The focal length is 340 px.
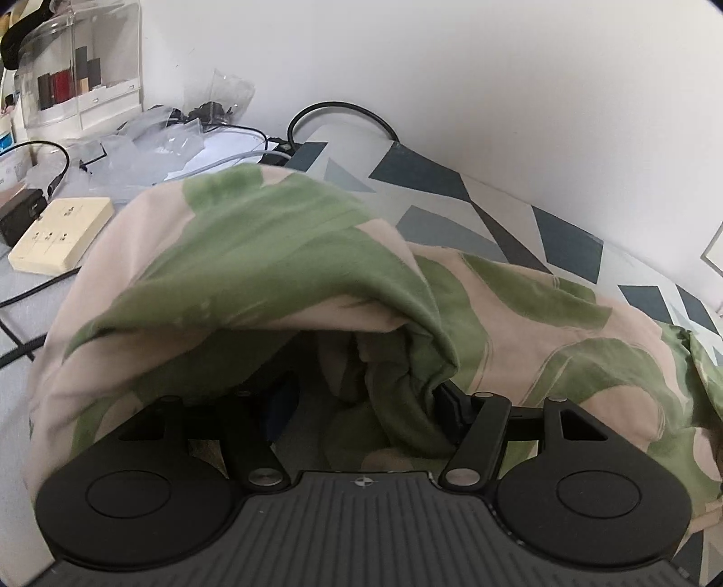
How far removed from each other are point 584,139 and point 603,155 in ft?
0.10

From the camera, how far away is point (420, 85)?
320mm

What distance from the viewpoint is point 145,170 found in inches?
11.48

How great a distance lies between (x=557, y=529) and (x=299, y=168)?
34.4 centimetres

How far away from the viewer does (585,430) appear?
7.4 centimetres

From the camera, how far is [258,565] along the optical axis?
0.123ft

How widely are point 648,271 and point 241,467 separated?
48.8cm

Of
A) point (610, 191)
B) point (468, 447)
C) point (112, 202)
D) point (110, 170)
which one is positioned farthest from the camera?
point (610, 191)

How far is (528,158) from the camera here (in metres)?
0.34

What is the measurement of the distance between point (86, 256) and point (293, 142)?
0.26 m

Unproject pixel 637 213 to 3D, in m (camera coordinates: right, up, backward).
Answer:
(0.351, 0.107, -0.316)

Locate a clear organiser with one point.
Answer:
(77, 72)

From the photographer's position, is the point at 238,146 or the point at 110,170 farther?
the point at 238,146

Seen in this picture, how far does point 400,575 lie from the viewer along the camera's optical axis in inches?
1.46

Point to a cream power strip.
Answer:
[61,235]

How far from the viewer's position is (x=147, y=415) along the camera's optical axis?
76 mm

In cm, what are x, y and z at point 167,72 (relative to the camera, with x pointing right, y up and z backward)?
(-29.6, 34.1, -36.2)

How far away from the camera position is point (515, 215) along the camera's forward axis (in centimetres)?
33.0

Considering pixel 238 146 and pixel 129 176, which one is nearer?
pixel 129 176
